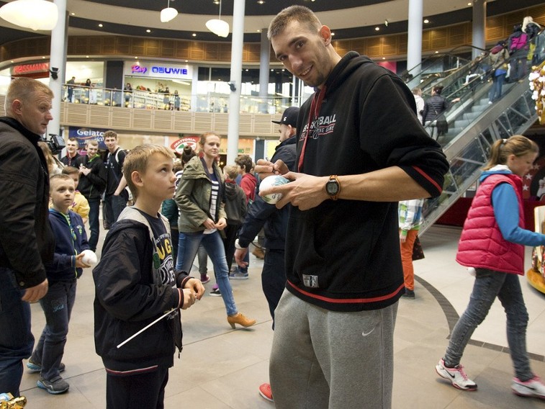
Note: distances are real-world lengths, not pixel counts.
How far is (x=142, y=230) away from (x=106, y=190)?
17.0 feet

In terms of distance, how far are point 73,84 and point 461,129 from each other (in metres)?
17.6

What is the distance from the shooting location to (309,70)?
141 centimetres

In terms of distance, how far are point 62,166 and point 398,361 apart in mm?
4126

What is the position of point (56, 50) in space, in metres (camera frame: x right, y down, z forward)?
(-7.19, -5.12, 13.84)

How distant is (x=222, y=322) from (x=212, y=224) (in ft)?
3.22

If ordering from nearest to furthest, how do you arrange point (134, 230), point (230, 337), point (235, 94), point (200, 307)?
point (134, 230) < point (230, 337) < point (200, 307) < point (235, 94)

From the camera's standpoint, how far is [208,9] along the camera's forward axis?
735 inches

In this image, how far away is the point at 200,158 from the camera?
4.44 meters

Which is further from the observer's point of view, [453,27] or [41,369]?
[453,27]

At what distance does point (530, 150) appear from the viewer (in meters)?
2.79

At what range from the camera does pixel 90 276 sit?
5.64m

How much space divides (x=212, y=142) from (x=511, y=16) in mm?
18248

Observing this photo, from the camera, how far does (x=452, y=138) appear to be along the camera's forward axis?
8.94 metres

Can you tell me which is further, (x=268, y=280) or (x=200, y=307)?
(x=200, y=307)

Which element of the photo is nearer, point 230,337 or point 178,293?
point 178,293

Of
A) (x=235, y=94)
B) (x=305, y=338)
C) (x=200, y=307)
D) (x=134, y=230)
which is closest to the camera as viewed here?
(x=305, y=338)

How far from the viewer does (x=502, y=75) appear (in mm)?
9944

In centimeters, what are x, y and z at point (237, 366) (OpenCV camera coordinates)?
(-26, 123, 311)

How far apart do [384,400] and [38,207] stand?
186cm

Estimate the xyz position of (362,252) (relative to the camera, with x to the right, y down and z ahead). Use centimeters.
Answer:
(27, 14, 122)

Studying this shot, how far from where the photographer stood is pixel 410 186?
1.16 meters

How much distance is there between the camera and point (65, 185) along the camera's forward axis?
2856mm
